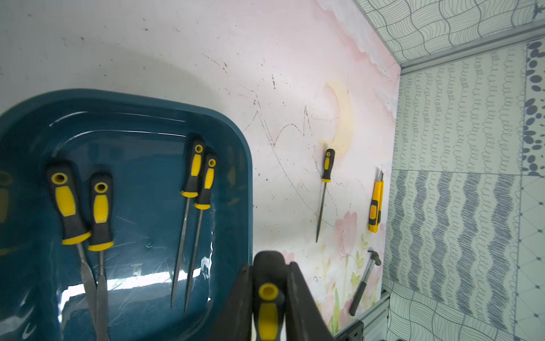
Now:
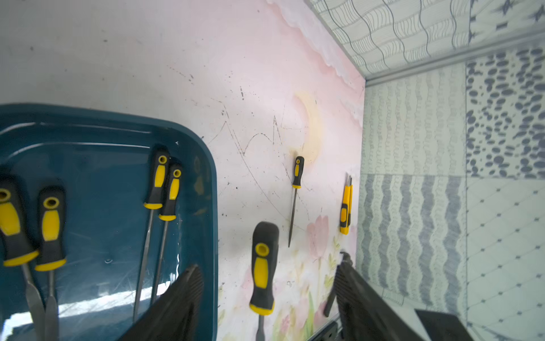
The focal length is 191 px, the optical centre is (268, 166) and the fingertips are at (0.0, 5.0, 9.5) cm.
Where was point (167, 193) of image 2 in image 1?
[202, 182]
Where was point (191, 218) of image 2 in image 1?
[224, 208]
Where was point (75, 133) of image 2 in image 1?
[120, 122]
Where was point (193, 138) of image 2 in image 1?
[230, 126]
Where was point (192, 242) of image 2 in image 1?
[224, 231]
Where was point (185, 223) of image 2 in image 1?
[219, 213]
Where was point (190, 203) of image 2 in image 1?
[224, 193]
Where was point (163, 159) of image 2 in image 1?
[199, 149]
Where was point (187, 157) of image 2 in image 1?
[221, 147]
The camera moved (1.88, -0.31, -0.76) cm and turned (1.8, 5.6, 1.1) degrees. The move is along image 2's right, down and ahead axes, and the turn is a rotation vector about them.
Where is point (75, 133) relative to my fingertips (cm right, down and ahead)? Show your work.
Match in image 1: (120, 122)
Lens distortion: small
Without the rotation = (120, 122) rotated by (-1.8, -5.6, -1.1) degrees = (88, 128)
Disparity in x = 88 − 75 = 13 px
Pixels from centre = 88 − 268 = -180 px
Depth = (focal length × move right − pixels from centre × move ahead) / disparity = (191 × 1.88 − (-180) × (-0.76)) / 13 = (359.08 − 136.8) / 13 = 222.28 / 13 = 17.1 cm
Right of the camera ≈ -17.3 cm
Down from the camera ≈ -2.7 cm
Offset = (right, down, depth) − fingertips = (-17.3, -2.7, 17.1) − (0.0, 5.0, 9.5) = (-17.3, -7.7, 7.6) cm
Between the fingers? no
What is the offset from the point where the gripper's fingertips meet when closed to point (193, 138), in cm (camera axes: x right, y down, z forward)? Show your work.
Match in image 1: (230, 126)
Lens distortion: small
Without the rotation = (230, 126) rotated by (-1.8, -5.6, -1.1) degrees = (210, 132)
Disparity in x = 210 − 193 = 17 px
Pixels from centre = 210 − 268 = -58 px
Depth = (focal length × move right − pixels from centre × move ahead) / disparity = (191 × 1.88 − (-58) × (-0.76)) / 17 = (359.08 − 44.08) / 17 = 315 / 17 = 18.5 cm
Right of the camera ≈ -7.3 cm
Down from the camera ≈ -2.5 cm
Offset = (right, down, depth) − fingertips = (-7.3, -2.5, 18.5) − (0.0, 5.0, 9.5) = (-7.3, -7.5, 9.0) cm
Between the fingers? no
